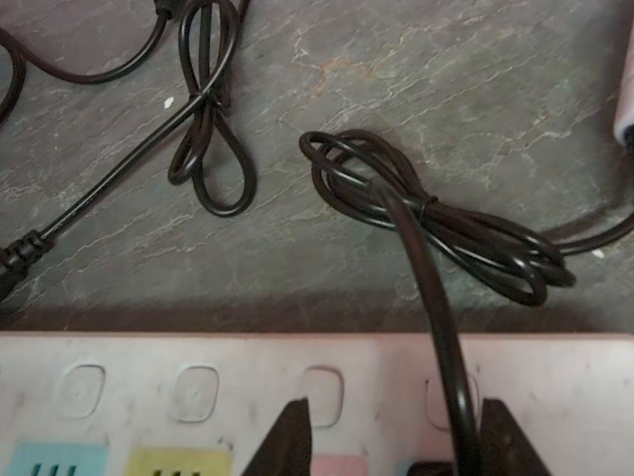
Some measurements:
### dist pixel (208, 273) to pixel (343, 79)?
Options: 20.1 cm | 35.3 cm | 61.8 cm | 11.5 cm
11.5 cm

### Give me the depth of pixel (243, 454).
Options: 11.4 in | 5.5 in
5.5 in

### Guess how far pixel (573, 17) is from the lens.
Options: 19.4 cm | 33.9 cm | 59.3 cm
19.4 cm

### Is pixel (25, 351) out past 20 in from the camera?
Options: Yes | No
No

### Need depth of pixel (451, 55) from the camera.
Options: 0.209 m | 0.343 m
0.209 m

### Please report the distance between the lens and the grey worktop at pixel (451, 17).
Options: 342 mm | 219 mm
219 mm

